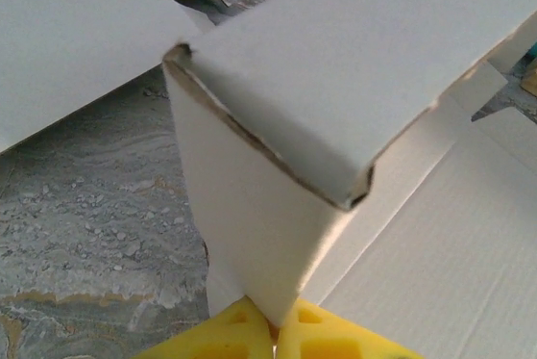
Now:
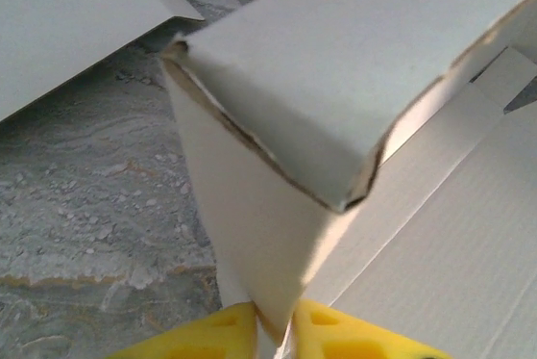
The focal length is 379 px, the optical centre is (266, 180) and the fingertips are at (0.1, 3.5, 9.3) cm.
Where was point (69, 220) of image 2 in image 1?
[96, 236]
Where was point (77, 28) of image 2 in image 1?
[112, 44]
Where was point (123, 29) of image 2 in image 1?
[157, 47]
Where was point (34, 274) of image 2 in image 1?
[60, 290]
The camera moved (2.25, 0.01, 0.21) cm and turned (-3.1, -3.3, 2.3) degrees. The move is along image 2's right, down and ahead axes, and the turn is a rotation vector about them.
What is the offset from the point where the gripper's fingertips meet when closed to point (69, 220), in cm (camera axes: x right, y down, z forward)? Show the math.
In image 1: (96, 236)
Lens distortion: small
Corrected for the turn = (96, 236) rotated by (3.1, 3.3, -2.3) degrees = (125, 220)
Shift in x = 125 - 69 = 56 px
Pixels from centre = 125 - 266 = -141 px
Depth = (focal length * move right - pixels from centre * move ahead) / shift = (379 * 2.25 - (-141) * 0.21) / 56 = (852.75 - (-29.61)) / 56 = 882.36 / 56 = 15.8 cm
Right of the camera = (x - centre x) * depth / focal length = (69 - 266) * 15.8 / 379 = -8.2 cm
Down from the camera = (y - centre y) * depth / focal length = (220 - 180) * 15.8 / 379 = 1.7 cm
From the fingertips = (right, down, depth) - fingertips = (-8.2, 1.7, 15.8) - (0.1, 3.5, 9.3) = (-8.3, -1.8, 6.5) cm
If I closed now, would that point be between the fingertips? no
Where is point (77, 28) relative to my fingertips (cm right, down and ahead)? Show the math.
In image 1: (112, 44)
Lens distortion: small
Corrected for the turn = (112, 44) rotated by (3.1, 3.3, -2.3) degrees = (128, 30)
Shift in x = 128 - 77 = 51 px
Pixels from centre = 128 - 266 = -138 px
Depth = (focal length * move right - pixels from centre * move ahead) / shift = (379 * 2.25 - (-138) * 0.21) / 51 = (852.75 - (-28.98)) / 51 = 881.73 / 51 = 17.3 cm
Right of the camera ~ -8.8 cm
Down from the camera ~ -7.0 cm
From the fingertips = (right, down, depth) - fingertips = (-8.8, -7.0, 17.3) - (0.1, 3.5, 9.3) = (-8.9, -10.5, 8.0) cm
If I closed now, would that point be between the fingertips? no
